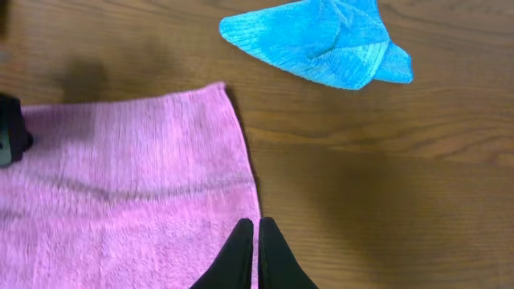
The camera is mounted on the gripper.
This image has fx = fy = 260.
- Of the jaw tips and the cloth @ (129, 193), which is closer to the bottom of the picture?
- The jaw tips.
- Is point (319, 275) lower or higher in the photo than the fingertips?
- Lower.
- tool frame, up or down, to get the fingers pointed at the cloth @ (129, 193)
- Down.
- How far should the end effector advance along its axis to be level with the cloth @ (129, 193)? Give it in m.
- 0.174 m.
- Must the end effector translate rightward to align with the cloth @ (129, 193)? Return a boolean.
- False
